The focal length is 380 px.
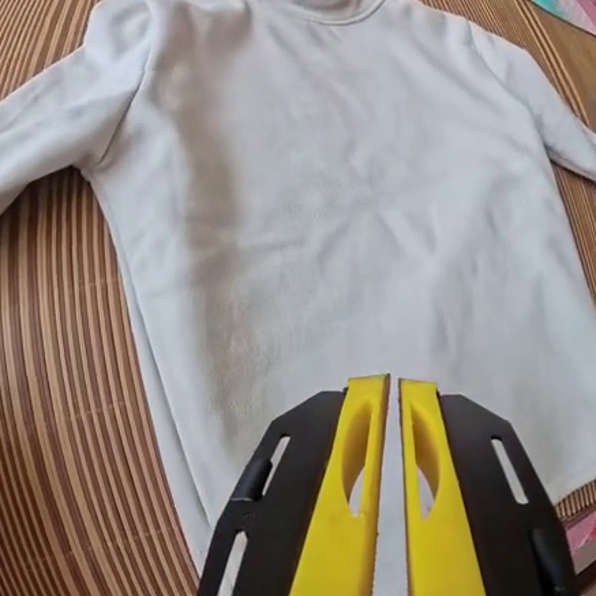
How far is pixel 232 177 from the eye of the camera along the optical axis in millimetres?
330

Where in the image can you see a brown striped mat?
[52, 431]

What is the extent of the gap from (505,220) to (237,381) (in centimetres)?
30.2

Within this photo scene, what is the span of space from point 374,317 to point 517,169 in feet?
0.800

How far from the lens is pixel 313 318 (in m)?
0.310

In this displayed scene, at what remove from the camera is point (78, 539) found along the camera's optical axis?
236mm

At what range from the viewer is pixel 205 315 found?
0.924 ft

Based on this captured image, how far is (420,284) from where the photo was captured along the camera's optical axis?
0.333 meters

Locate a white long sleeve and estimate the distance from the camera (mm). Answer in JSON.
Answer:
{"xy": [338, 186], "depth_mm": 352}

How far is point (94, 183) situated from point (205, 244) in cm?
11.5

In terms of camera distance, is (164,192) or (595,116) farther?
(595,116)

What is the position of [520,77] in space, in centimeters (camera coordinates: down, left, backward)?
(-30.9, -26.2, -41.6)

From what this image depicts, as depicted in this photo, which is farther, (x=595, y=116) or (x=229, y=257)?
(x=595, y=116)

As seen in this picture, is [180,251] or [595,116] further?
[595,116]

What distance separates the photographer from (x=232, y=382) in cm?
27.6

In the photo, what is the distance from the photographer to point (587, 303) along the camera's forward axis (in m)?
0.338

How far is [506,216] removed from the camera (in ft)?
1.183

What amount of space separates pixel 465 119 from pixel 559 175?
6.61 inches

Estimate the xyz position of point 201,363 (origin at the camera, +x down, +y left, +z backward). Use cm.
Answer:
(4.3, 6.9, -27.1)
